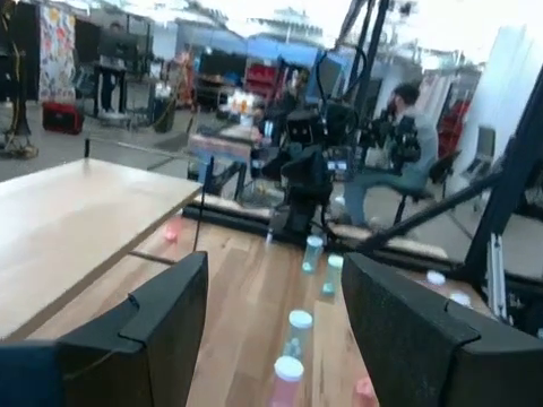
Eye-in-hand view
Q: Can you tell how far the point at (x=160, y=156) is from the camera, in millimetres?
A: approximately 4200 millimetres
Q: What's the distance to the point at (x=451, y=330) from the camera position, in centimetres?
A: approximately 6.4 centimetres
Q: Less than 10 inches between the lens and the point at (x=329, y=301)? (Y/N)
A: N
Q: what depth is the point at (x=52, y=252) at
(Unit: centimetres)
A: approximately 28.2 centimetres
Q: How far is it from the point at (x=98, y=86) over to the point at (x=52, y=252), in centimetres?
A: approximately 506.9 centimetres
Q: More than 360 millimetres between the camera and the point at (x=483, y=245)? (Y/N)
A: Y
